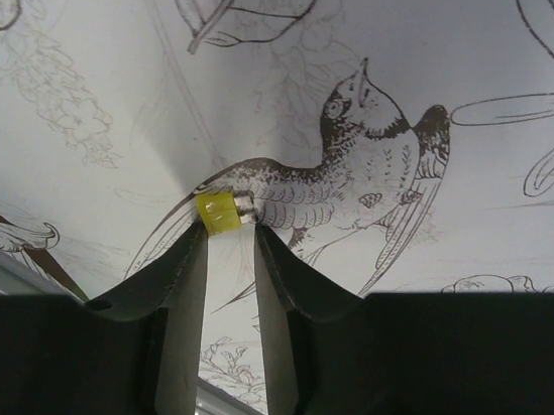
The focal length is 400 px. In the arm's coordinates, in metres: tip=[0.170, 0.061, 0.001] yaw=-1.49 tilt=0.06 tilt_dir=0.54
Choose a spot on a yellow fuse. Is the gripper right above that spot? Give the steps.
Yellow fuse: pixel (217, 209)
Where the gripper would land: (218, 232)
Offset right in the image ≈ 0.000 m
Offset up in the image ≈ 0.015 m
Image right, in the arm's axes = (cos(yaw), sin(yaw)) = (cos(-1.49), sin(-1.49)) = (0.081, -0.997)
Image up, in the arm's axes = (-sin(yaw), cos(yaw)) = (0.997, 0.081)
Move = offset right × image right + offset up × image up = 0.000 × (0.081, -0.997) + 0.015 × (0.997, 0.081) = (0.015, 0.001) m
New position = tip + move = (0.170, 0.061) + (0.015, 0.001) = (0.185, 0.062) m
Length of the move = √(0.015² + 0.001²) = 0.015 m
Lined up (within 0.02 m)? 0.015 < 0.02, so yes
